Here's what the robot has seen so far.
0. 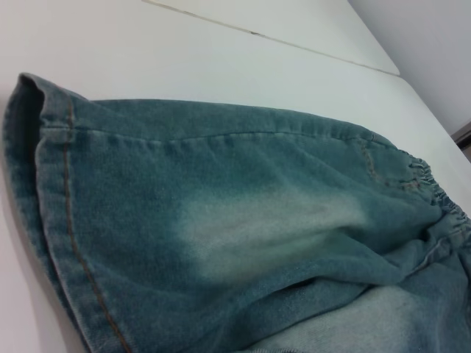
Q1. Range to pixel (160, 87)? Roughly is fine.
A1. about 36 centimetres

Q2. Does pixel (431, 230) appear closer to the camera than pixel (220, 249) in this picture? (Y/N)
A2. N

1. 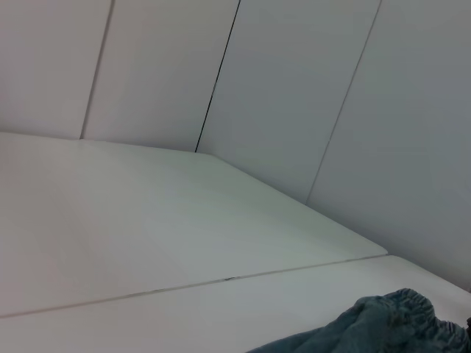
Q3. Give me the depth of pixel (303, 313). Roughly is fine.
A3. about 53 centimetres

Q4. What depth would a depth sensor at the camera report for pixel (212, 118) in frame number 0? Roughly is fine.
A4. about 37 centimetres

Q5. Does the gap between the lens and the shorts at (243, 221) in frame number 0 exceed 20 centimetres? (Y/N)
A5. Y

